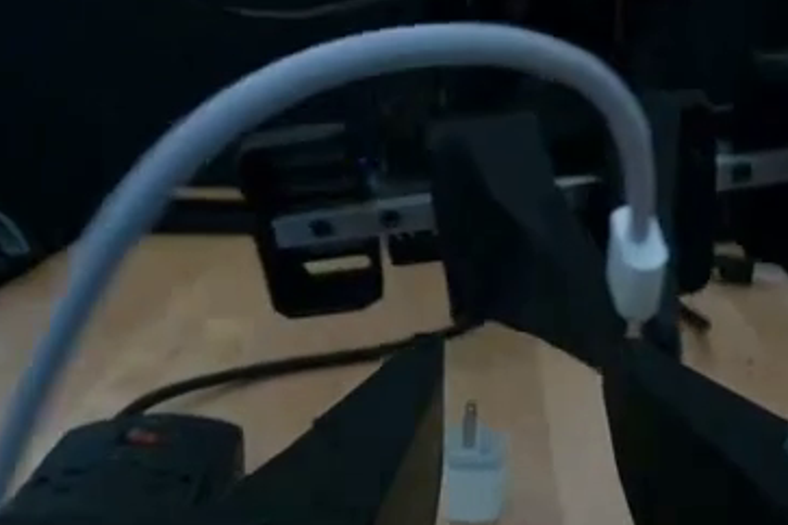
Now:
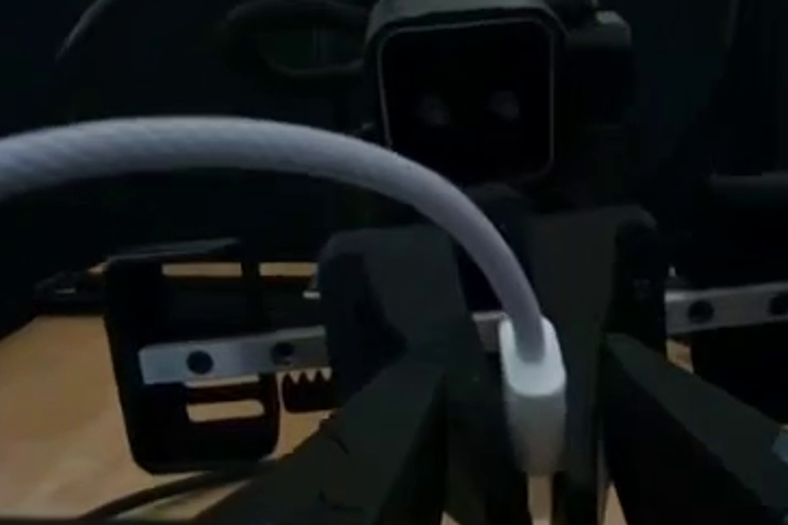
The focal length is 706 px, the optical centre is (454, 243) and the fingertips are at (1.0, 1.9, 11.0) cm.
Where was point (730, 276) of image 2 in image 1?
[766, 141]
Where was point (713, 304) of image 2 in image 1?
[751, 166]
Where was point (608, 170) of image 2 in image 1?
[656, 47]
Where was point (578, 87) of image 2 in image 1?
out of view
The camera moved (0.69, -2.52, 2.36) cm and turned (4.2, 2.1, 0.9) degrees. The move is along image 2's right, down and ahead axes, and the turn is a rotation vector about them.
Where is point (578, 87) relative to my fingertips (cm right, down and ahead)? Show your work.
In image 1: out of view, so can't triangulate
Depth by eye: about 18.6 cm
Right of the camera = (x - centre x) * depth / focal length = (578 - 454) * 18.6 / 706 = 3.3 cm
Down from the camera = (y - centre y) * depth / focal length = (87 - 243) * 18.6 / 706 = -4.1 cm
From the fingertips = (right, down, depth) - fingertips = (3.3, -4.1, 18.6) - (1.0, 1.9, 11.0) = (2.3, -6.0, 7.6) cm
If I closed now, would that point be between the fingertips? no
